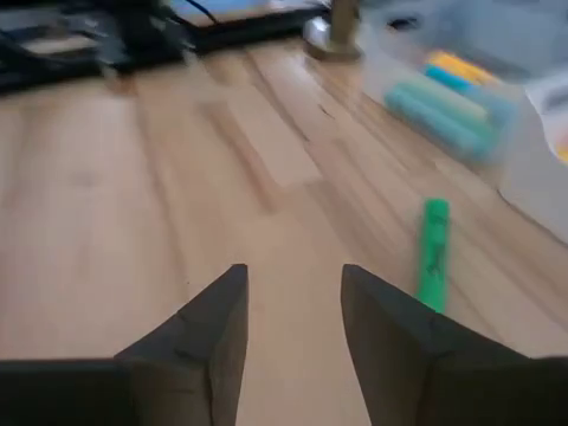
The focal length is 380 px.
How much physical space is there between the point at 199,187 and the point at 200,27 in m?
0.325

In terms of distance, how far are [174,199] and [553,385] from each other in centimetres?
30.4

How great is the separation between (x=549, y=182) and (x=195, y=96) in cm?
35.3

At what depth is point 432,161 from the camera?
350mm

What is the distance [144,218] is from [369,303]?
0.835 ft

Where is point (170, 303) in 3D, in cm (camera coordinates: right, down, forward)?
(-7.4, 5.9, 24.7)

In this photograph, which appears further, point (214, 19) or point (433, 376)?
point (214, 19)

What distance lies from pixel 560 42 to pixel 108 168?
0.434m

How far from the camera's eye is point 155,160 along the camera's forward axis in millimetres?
358

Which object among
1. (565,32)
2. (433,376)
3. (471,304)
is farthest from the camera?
(565,32)

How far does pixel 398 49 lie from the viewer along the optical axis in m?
0.439

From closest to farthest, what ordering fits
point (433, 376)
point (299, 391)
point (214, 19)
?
point (433, 376), point (299, 391), point (214, 19)

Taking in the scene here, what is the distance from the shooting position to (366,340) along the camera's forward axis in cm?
8.8

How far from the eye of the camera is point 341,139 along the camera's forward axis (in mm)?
377

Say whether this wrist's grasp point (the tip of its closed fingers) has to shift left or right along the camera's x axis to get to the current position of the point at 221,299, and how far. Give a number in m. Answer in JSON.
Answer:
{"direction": "left", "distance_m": 0.017}

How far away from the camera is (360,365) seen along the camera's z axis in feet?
0.302

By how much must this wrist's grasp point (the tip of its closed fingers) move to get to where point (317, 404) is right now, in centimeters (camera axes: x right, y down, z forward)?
(1.3, 8.2, 9.4)

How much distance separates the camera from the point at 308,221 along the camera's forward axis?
0.980 ft

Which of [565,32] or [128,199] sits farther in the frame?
[565,32]

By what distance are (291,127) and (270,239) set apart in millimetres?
154

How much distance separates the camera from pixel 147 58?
490 mm

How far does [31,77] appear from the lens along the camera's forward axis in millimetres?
463

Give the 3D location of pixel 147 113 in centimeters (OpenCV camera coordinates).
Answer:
(-15.3, -11.2, 42.2)

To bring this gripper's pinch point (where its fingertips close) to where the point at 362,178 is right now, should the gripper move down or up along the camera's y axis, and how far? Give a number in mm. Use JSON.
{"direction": "up", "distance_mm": 49}

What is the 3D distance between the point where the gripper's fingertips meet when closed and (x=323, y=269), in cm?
15.9

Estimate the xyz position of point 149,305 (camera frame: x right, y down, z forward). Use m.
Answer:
(-0.088, 0.061, 0.246)

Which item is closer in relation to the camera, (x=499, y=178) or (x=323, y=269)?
(x=323, y=269)
